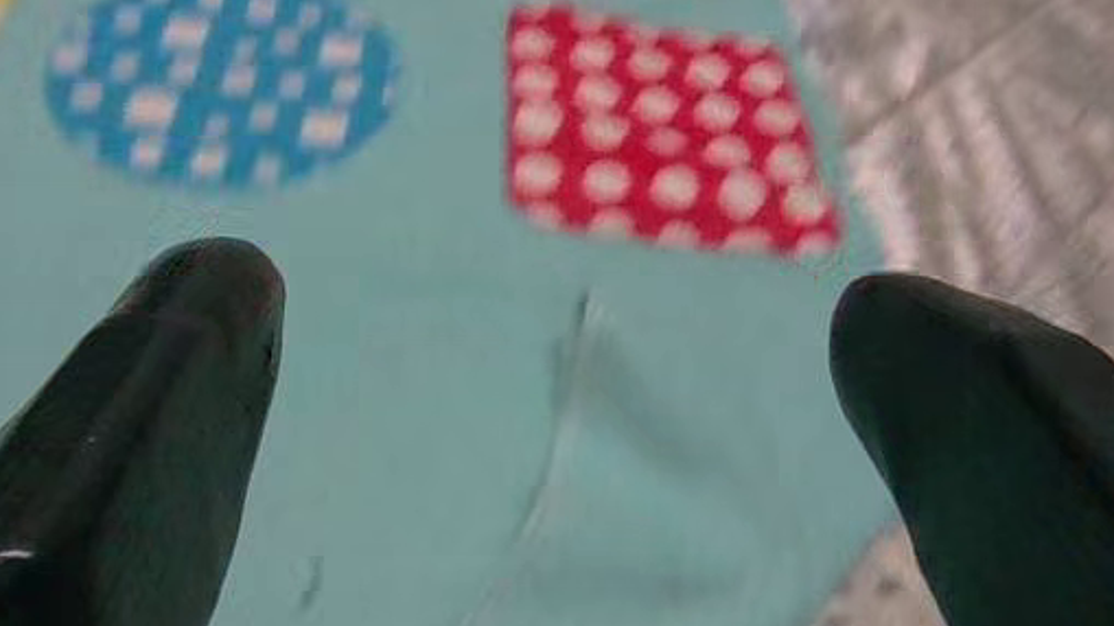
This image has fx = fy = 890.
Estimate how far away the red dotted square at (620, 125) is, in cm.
38.8
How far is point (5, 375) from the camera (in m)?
0.248
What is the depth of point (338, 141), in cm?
33.2
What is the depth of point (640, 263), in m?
0.318
